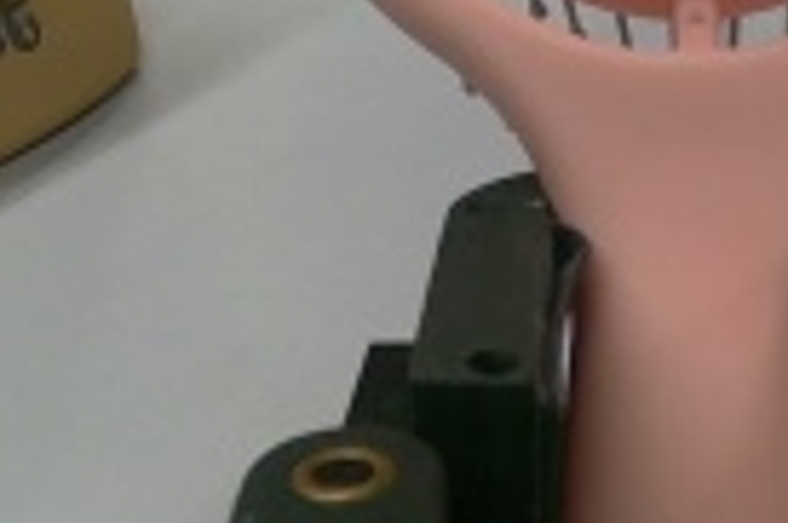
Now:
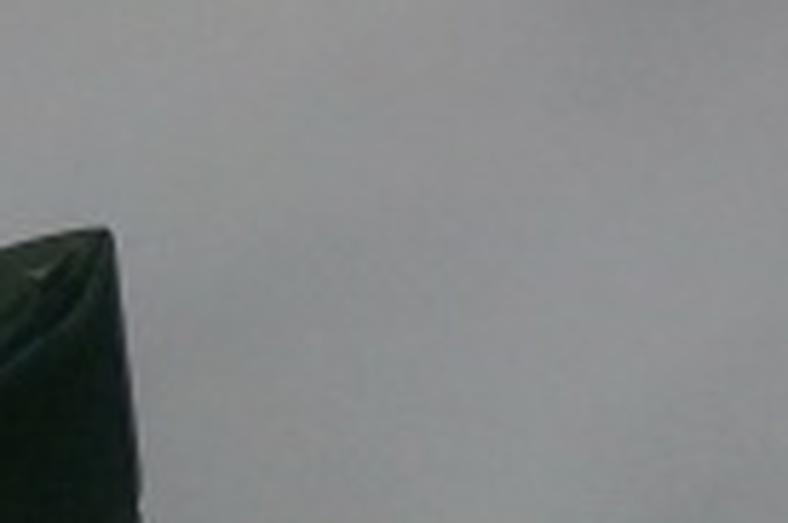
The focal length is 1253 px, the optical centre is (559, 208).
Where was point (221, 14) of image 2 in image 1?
out of view
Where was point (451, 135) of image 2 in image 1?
out of view
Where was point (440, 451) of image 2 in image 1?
out of view
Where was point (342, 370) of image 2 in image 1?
out of view
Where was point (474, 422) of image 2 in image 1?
out of view
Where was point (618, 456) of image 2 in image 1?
out of view
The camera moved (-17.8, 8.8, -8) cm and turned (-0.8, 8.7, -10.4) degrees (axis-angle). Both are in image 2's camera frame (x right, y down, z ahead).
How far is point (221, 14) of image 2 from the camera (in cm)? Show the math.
In image 1: out of view, so can't triangulate
Depth by eye ≈ 22.7 cm
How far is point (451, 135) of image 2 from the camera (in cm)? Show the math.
In image 1: out of view, so can't triangulate
Depth by eye ≈ 21.1 cm
